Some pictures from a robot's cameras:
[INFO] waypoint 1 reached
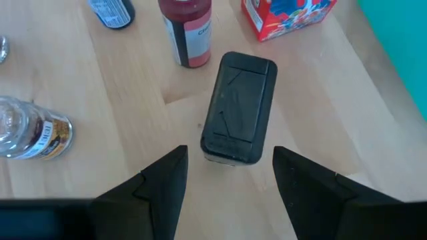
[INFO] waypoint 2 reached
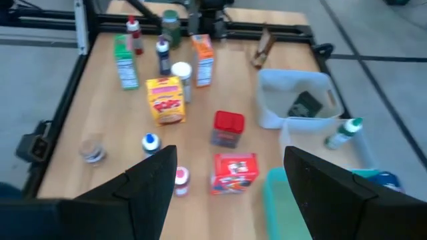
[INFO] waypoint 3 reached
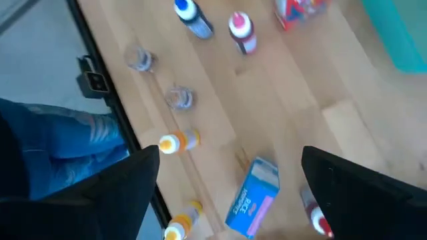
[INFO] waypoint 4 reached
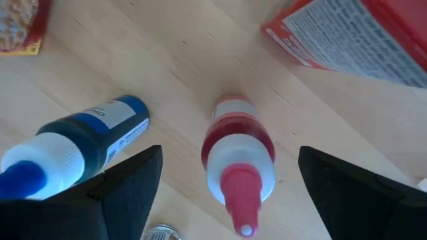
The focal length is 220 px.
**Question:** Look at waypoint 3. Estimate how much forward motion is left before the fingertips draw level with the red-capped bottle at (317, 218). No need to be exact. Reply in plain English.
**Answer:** 11 centimeters or so.

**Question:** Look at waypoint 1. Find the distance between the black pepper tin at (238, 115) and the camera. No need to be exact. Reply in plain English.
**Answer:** Somewhere near 11 centimeters.

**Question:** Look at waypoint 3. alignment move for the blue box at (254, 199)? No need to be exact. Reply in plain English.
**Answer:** Go 4 centimeters right and 12 centimeters down.

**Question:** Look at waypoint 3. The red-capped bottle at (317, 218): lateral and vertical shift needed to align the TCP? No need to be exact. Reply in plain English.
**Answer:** Move the gripper 12 centimeters right and 15 centimeters down.

